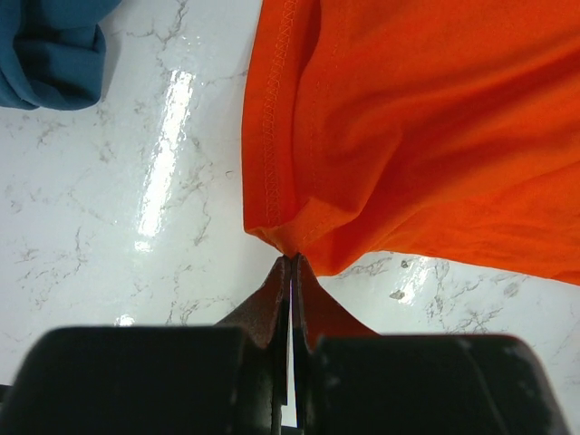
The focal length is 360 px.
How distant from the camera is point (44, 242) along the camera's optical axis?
0.207m

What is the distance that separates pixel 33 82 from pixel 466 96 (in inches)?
8.46

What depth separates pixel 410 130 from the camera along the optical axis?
0.202 meters

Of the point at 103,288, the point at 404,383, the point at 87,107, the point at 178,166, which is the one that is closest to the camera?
the point at 404,383

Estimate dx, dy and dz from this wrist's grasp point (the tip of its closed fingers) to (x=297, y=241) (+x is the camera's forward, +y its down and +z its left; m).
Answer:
(0.014, -0.008, -0.003)

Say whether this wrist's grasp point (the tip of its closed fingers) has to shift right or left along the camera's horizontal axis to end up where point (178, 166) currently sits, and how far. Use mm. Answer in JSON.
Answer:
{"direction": "left", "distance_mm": 65}

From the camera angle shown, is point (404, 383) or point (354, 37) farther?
point (354, 37)

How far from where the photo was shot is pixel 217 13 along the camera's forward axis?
178 millimetres

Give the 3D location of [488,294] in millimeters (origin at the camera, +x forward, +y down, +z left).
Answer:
(269, 58, -148)

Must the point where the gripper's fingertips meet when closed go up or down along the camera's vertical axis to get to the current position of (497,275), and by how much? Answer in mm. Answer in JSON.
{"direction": "down", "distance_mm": 23}

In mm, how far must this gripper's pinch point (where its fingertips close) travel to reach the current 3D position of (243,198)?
61

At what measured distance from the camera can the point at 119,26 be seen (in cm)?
17.4

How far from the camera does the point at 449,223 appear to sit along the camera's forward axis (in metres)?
0.225

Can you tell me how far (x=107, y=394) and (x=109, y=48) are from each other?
0.637 feet

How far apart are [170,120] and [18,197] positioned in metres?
0.096

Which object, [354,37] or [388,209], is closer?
[354,37]

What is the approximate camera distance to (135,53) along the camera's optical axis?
7.06 inches

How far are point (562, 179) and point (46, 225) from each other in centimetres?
31.3

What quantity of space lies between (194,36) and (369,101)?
0.097 meters

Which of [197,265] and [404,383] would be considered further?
[197,265]

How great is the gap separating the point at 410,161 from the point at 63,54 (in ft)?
0.590

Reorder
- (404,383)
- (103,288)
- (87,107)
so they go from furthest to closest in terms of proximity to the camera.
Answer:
(103,288)
(87,107)
(404,383)

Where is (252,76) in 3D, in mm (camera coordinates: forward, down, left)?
(186, -75, 22)

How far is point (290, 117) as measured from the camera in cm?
19.2

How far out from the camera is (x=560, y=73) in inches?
7.69

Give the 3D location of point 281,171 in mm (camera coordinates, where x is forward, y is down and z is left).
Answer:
(191, -25, 7)

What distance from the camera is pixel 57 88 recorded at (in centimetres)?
16.5
